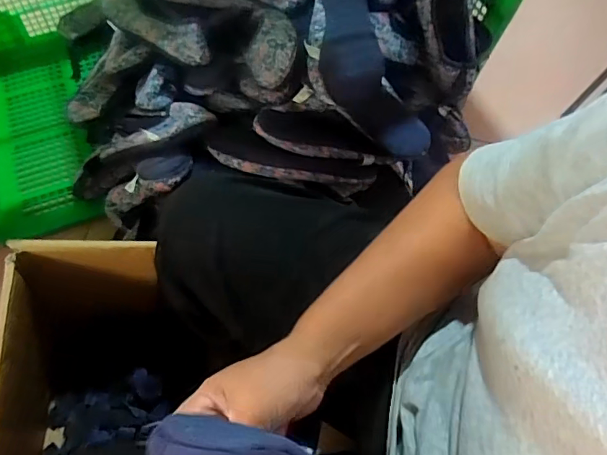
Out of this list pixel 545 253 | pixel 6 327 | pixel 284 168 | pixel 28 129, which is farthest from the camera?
pixel 28 129

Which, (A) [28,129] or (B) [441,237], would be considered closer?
(B) [441,237]

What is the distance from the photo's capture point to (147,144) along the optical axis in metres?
0.759

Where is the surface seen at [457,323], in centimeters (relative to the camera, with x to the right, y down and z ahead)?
(12.8, 8.2, 44.5)

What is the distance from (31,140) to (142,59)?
37.1cm

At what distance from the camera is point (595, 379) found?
267 mm

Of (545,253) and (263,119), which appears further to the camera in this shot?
(263,119)

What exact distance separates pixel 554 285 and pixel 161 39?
0.717 meters

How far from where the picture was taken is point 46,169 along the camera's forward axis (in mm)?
965

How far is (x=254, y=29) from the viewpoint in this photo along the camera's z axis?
807mm

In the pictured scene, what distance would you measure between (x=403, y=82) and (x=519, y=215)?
21.69 inches

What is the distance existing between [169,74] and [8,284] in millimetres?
418

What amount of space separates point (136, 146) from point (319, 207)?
418mm

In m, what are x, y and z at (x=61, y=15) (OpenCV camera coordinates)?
(-0.581, -0.511, 1.074)

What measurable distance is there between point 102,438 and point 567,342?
695 mm

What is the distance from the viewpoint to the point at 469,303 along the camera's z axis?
1.484 ft

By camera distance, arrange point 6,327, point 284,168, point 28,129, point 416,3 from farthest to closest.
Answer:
point 28,129 → point 416,3 → point 284,168 → point 6,327

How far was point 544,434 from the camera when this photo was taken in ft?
0.964

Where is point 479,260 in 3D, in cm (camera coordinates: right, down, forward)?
(13.7, 2.6, 41.7)

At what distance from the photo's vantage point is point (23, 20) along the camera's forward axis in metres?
1.050

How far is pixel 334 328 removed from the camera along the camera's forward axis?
15.42 inches

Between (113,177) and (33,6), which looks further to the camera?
(33,6)

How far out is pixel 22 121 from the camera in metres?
1.003
